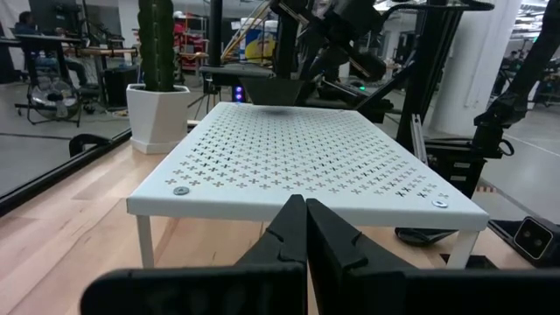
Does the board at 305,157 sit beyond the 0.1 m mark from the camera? Yes
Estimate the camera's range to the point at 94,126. 2.74 m
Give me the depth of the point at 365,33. 0.40 m
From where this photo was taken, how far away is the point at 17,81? 3.21 m
